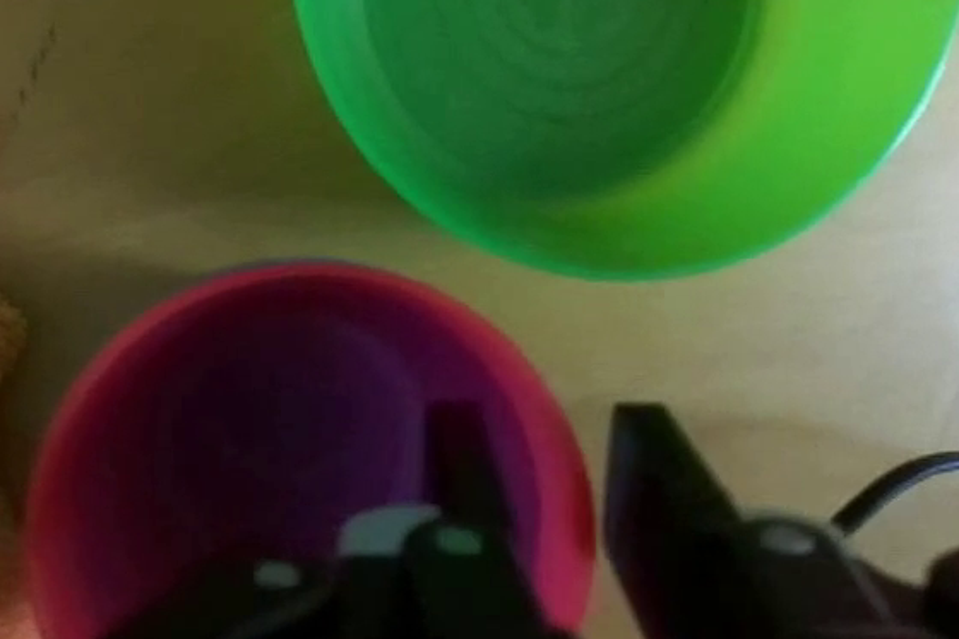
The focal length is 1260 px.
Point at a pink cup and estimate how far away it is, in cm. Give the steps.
Pixel: (235, 429)
Edge pixels: (35, 471), (573, 435)
Apparent size = √((573 - 35)² + (471 - 435)²) = 539 px
Physical size ≈ 7.5 cm
Distance from the camera = focal length · physical size / apparent size = 1260 · 7.5 / 539 = 17.5 cm
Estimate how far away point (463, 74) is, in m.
0.260
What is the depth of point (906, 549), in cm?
28.2
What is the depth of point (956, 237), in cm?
27.4
